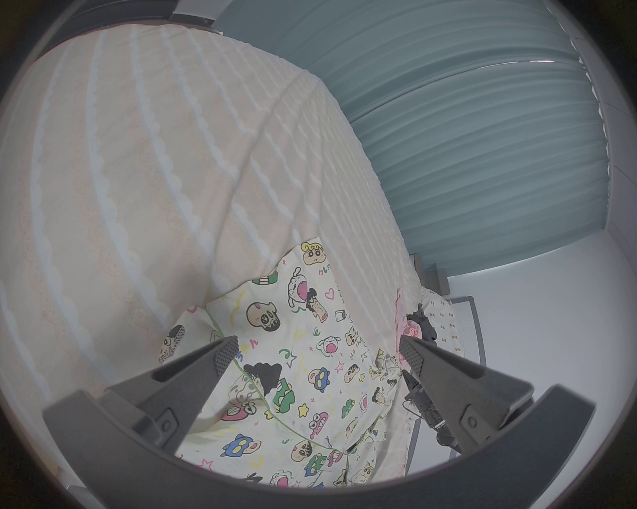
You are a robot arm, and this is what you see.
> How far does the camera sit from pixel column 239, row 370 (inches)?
Roughly 5.9 in from the viewpoint.
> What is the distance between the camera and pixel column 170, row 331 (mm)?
Around 115 mm.
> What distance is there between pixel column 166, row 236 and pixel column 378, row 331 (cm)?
approx 53.5 cm
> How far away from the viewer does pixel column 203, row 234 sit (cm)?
It's roughly 16.3 cm from the lens.
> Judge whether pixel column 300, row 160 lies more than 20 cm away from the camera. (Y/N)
Y
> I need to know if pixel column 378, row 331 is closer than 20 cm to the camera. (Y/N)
N
